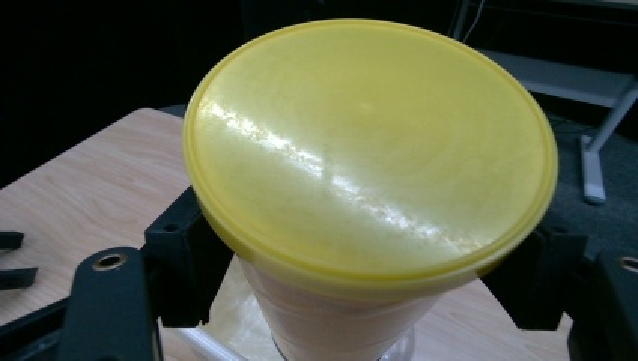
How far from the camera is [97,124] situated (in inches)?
44.82

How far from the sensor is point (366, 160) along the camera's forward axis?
2.69 inches

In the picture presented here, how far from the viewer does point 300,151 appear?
0.229 feet

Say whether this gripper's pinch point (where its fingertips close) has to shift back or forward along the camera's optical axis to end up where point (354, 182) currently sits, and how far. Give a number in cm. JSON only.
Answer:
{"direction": "back", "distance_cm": 4.7}

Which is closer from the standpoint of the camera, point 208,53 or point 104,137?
point 104,137

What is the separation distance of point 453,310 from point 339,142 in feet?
1.184

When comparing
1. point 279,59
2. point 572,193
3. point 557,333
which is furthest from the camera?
point 572,193

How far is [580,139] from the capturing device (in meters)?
1.617

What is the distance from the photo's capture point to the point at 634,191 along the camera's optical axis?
1348mm

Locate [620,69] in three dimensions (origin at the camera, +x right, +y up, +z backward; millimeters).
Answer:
(1326, 484, -1427)

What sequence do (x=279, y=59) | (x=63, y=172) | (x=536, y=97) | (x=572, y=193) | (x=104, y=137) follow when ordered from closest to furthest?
1. (x=279, y=59)
2. (x=63, y=172)
3. (x=104, y=137)
4. (x=572, y=193)
5. (x=536, y=97)

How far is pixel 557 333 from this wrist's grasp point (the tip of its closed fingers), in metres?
0.369

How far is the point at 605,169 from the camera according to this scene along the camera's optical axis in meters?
1.452

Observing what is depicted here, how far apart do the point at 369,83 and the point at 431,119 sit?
0.059 feet

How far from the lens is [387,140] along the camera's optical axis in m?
0.071

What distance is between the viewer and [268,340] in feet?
1.116

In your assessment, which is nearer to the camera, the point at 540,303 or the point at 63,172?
the point at 540,303

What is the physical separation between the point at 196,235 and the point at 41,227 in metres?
0.538

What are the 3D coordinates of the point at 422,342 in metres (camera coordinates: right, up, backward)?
(0.108, -0.169, -0.339)

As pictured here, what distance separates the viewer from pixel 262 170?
67mm

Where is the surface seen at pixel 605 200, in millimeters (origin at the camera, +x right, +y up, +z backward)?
(1136, -82, -1284)

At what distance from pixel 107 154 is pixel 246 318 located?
42.4 centimetres

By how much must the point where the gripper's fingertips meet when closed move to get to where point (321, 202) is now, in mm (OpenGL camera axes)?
(-8, 2, 50)

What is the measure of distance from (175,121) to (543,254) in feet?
2.264

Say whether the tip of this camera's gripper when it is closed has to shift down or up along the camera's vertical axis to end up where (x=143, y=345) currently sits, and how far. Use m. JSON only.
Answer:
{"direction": "down", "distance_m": 0.018}

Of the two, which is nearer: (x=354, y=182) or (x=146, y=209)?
(x=354, y=182)

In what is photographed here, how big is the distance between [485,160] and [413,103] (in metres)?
0.021
